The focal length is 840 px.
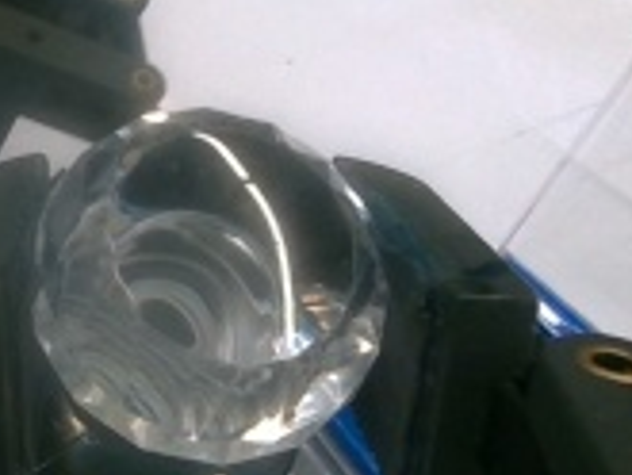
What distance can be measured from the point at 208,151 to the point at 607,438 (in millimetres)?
43

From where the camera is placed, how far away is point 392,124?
1.105 feet

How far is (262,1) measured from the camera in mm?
394

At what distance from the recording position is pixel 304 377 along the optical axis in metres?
0.079

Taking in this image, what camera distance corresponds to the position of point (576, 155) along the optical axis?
339 mm

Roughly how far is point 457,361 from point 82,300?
3.5 centimetres

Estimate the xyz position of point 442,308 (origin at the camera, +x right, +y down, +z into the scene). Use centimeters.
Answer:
(1.1, 0.6, 8.0)

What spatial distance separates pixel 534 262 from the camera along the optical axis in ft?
0.958

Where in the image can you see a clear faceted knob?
[201, 293]

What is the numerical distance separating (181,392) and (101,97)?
0.314ft

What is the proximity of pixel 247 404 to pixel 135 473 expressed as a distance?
24mm

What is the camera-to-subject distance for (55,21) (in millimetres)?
163

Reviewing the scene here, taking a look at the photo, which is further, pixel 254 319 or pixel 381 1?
pixel 381 1

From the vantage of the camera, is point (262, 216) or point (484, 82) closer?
point (262, 216)

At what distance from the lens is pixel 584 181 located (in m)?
0.328

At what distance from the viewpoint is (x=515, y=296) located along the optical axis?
0.080 meters

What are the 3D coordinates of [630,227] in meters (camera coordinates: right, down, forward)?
(0.103, -0.004, 0.312)
